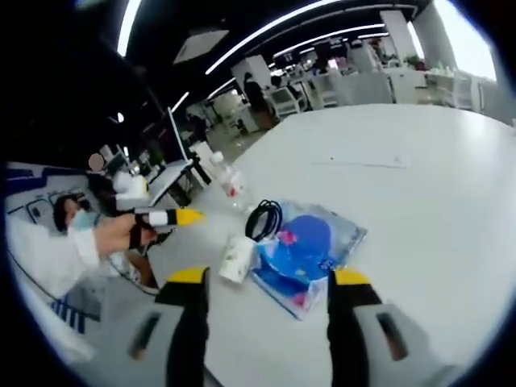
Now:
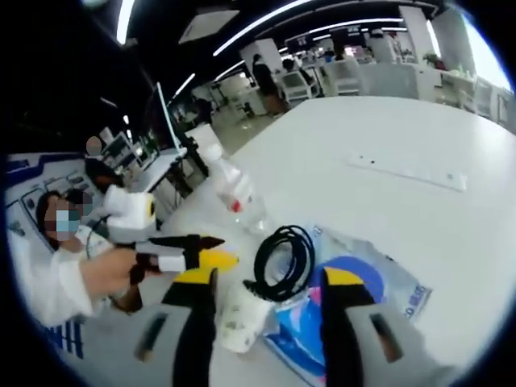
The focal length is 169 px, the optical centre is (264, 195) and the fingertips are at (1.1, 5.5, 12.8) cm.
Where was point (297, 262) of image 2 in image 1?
[270, 219]
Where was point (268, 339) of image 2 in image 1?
[254, 272]
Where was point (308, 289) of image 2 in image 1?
[278, 233]
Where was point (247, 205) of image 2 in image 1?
[240, 191]
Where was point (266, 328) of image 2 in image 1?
[252, 263]
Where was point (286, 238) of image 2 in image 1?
[265, 209]
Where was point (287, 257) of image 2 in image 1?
[265, 219]
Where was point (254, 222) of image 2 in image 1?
[245, 207]
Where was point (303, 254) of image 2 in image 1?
[275, 216]
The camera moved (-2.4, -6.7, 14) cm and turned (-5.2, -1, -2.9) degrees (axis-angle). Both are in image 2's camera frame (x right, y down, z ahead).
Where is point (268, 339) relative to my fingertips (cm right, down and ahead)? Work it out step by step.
In image 1: (254, 272)
Lens distortion: too large to triangulate
Estimated depth ~ 15.9 cm
Right of the camera ~ 0.5 cm
Down from the camera ~ 18.4 cm
From the fingertips = (right, down, depth) - fingertips = (0.5, 18.4, 15.9) - (1.1, 5.5, 12.8) = (-0.6, 12.9, 3.1) cm
Between the fingers? no
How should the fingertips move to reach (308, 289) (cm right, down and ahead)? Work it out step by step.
In image 1: (278, 233)
Lens distortion: too large to triangulate
Estimated depth ~ 17.1 cm
Right of the camera ~ 5.1 cm
Down from the camera ~ 11.0 cm
From the fingertips = (right, down, depth) - fingertips = (5.1, 11.0, 17.1) - (1.1, 5.5, 12.8) = (4.0, 5.5, 4.3) cm
Between the fingers? no
